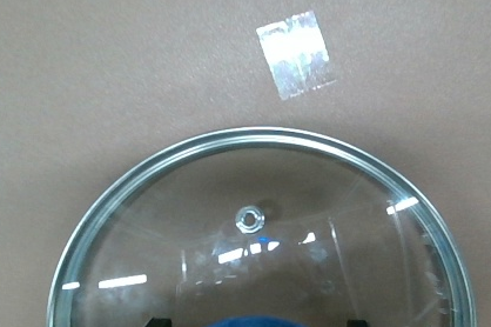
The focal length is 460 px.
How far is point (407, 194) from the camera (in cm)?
17.9
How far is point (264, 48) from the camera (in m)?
0.175
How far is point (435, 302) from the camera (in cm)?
18.7
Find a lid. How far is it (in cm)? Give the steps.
Pixel: (274, 221)
Edge pixels: (63, 253), (464, 268)
Apparent size = sqrt((464 - 63)^2 + (268 - 253)^2) = 401 px
Physical size: about 15.7 cm
Depth = focal length * physical size / apparent size = 460 * 15.7 / 401 = 18.0 cm
